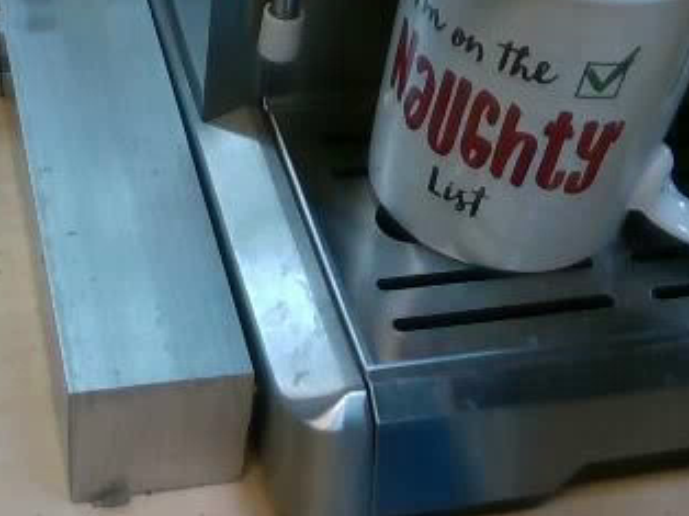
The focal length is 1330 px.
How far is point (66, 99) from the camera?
0.43m

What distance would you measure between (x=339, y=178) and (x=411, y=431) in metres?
0.09

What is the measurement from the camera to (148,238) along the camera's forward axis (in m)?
0.39

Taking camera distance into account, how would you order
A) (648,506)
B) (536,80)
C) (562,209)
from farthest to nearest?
1. (648,506)
2. (562,209)
3. (536,80)

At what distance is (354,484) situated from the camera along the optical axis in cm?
36.1

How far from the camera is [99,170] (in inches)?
16.02

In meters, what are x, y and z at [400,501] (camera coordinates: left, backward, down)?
(-0.016, -0.372, 0.069)

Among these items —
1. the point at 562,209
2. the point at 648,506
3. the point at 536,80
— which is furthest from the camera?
the point at 648,506

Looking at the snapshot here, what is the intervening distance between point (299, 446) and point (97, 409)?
0.06m

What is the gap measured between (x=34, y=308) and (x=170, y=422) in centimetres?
9.0

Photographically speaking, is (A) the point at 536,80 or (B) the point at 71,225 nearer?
(A) the point at 536,80

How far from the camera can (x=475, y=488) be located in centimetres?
37.9

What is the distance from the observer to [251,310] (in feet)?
1.22

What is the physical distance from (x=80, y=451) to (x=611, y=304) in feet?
0.52

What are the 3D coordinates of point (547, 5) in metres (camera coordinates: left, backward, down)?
(-0.048, -0.326, -0.059)

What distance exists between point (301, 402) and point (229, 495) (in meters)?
0.05

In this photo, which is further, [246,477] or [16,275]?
[16,275]

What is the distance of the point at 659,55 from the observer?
0.34 meters

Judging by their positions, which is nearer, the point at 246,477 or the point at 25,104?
the point at 246,477

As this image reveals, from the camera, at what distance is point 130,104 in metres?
0.43

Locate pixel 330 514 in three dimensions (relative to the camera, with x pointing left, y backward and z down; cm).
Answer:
(0.4, -36.7, 7.2)

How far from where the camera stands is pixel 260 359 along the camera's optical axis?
0.36m
